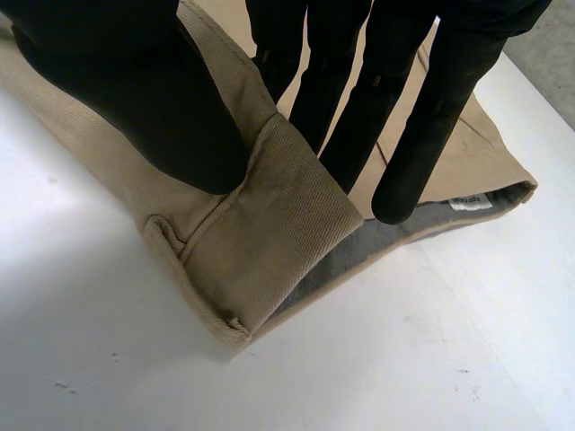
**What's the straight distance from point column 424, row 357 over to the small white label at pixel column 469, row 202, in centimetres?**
14.8 centimetres

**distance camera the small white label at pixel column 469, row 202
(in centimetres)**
28.4 centimetres

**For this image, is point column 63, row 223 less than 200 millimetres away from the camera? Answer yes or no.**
yes

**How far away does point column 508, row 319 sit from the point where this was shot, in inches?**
9.4 inches

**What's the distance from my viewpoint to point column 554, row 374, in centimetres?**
23.3 centimetres

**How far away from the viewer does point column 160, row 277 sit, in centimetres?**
14.6 centimetres

